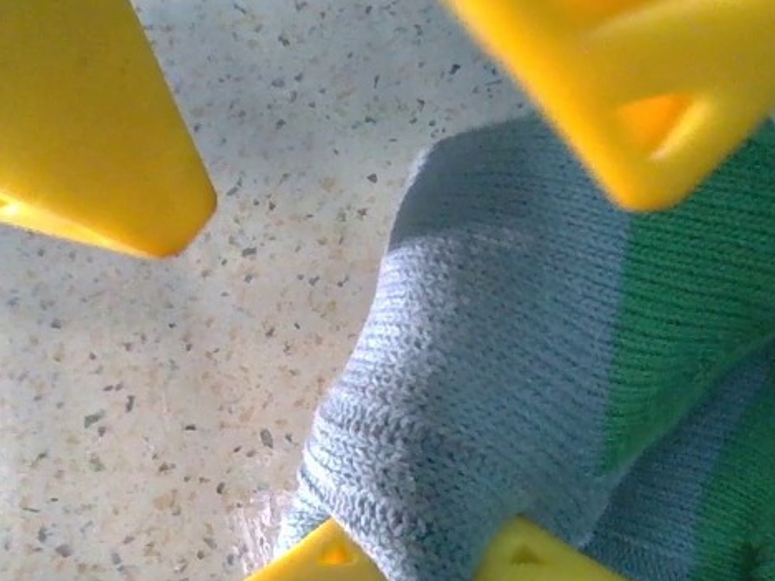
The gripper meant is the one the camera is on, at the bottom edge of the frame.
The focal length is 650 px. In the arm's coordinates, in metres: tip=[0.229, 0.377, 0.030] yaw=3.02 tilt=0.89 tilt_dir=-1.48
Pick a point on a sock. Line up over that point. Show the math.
Sock: at (548, 326)
Spot straight below the gripper: (441, 565)
Gap right in the picture ≈ 0.020 m
Gap up in the picture ≈ 0.027 m
Picture right, in the arm's axes = (cos(yaw), sin(yaw)) = (cos(3.02), sin(3.02)) = (-0.993, 0.121)
Picture up, in the arm's axes = (-sin(yaw), cos(yaw)) = (-0.121, -0.993)
Move = gap right × picture right + gap up × picture up = 0.020 × (-0.993, 0.121) + 0.027 × (-0.121, -0.993) = (-0.023, -0.024) m
New position = tip + move = (0.229, 0.377) + (-0.023, -0.024) = (0.206, 0.353) m
Distance to move = √((-0.023)² + (-0.024)²) = 0.033 m
Lined up to begin with (within 0.02 m)? 0.033 ≥ 0.02, so no
